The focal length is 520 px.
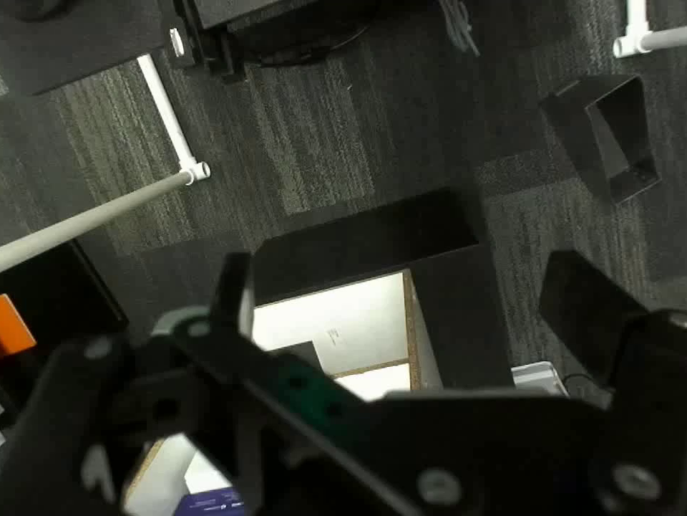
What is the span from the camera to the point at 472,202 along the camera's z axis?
4.673 ft

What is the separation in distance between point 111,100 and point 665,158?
56.86 inches

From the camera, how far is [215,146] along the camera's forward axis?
145.3 cm

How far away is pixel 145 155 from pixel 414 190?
2.467 feet

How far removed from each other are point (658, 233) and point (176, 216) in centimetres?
130.9

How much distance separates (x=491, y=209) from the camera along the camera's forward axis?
1.425 meters

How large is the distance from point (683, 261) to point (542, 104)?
55.5cm

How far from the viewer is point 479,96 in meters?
1.346

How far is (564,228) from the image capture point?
142.0 cm

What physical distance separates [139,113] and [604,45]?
1189 millimetres

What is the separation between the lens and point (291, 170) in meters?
1.447

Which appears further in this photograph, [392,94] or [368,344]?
[392,94]

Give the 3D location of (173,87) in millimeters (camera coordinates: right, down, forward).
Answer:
(-465, -465, 1417)

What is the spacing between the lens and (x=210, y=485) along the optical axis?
59.0cm

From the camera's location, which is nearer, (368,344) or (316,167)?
(368,344)

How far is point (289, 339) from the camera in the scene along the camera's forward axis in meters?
0.998

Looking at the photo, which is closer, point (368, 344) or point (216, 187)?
point (368, 344)

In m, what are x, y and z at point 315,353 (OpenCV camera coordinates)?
(-0.054, 0.181, 0.991)

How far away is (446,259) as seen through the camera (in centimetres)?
97.0

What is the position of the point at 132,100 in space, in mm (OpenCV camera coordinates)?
(-575, -427, 1402)

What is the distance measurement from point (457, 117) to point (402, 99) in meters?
0.148
